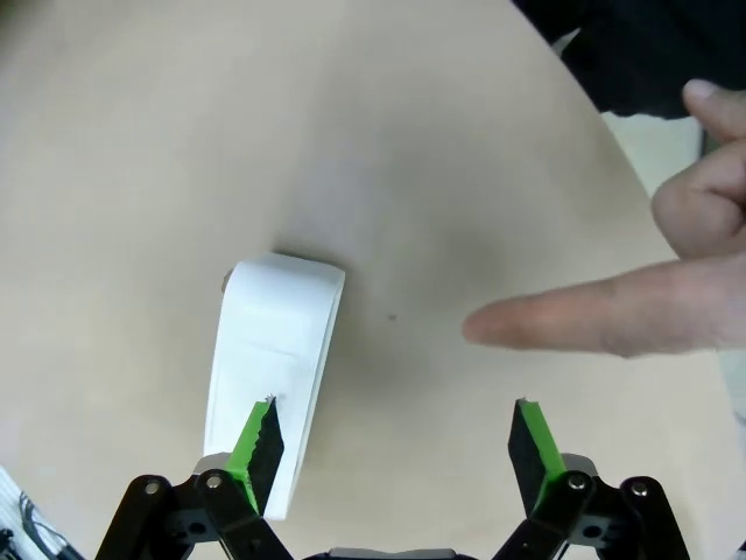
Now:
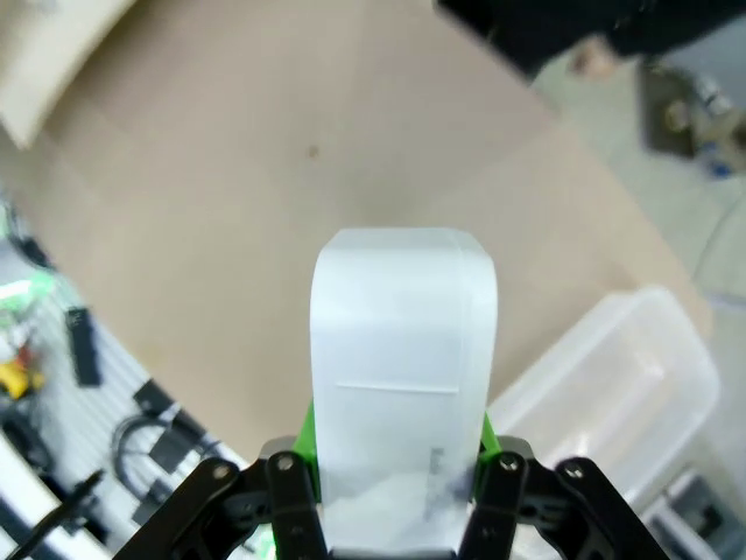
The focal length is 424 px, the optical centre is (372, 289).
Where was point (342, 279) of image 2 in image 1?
moved
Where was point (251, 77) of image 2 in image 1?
[146, 104]
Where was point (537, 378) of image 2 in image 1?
out of view
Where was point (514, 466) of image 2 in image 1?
on the gripper
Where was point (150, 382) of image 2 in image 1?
hidden
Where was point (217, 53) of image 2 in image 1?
[103, 47]
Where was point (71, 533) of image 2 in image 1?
out of view
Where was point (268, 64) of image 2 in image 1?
[179, 81]
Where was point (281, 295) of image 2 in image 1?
hidden
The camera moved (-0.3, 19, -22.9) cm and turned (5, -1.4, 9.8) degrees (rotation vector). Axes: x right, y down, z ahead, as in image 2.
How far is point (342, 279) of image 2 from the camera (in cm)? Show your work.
In image 1: it moved, so can't triangulate
Depth by eye ≈ 9.9 cm
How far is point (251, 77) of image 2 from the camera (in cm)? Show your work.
In image 1: (146, 104)
Lens distortion: too large to triangulate
Depth by eye ≈ 46.3 cm
